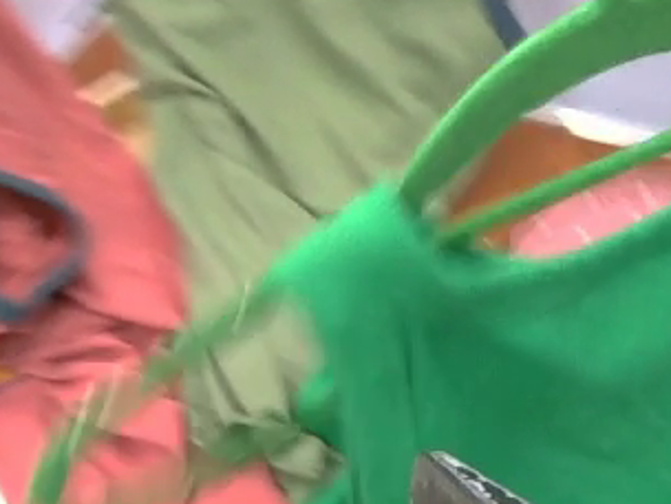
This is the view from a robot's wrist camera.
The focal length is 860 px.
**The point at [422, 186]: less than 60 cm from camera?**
yes

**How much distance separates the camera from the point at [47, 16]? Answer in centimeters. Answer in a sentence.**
From where the picture was taken, the point at [47, 16] is about 93.5 cm away.

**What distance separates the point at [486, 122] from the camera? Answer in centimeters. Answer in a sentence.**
In this image, the depth of the point at [486, 122] is roughly 24.0 cm.

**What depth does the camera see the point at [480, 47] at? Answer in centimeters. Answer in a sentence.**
The camera sees the point at [480, 47] at a depth of 63.9 cm.

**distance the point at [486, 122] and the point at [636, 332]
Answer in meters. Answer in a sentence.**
The distance from the point at [486, 122] to the point at [636, 332] is 0.131 m.

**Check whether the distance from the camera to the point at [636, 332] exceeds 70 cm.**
no

